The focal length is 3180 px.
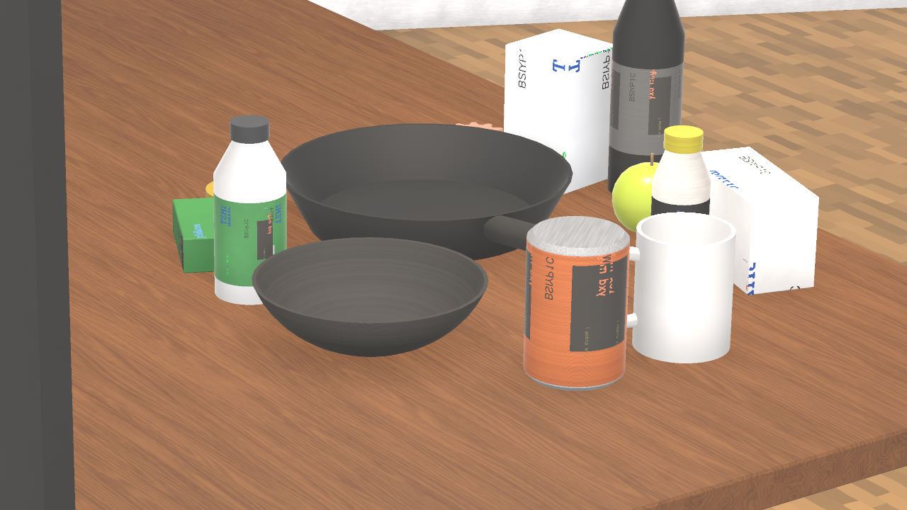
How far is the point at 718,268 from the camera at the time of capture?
7.611 feet

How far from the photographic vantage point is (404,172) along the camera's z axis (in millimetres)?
2695

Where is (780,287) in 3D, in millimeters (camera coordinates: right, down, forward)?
(254, 26, 2476)

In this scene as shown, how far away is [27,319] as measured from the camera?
1.785 m

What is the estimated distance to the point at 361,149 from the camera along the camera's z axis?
8.814ft

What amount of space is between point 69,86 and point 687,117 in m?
2.291

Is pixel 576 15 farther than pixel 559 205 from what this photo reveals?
Yes

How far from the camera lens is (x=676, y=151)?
242.7cm

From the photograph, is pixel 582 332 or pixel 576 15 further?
pixel 576 15

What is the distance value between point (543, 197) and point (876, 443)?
496 mm

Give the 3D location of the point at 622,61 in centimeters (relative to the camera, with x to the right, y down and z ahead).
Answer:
(14.0, -16.0, 263.5)

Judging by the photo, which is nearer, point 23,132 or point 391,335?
point 23,132

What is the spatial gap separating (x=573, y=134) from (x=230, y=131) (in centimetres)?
37.4

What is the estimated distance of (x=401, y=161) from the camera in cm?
269.6

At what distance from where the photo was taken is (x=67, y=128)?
2819 millimetres

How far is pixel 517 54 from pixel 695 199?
0.988 ft

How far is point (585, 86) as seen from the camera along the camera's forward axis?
8.732 ft
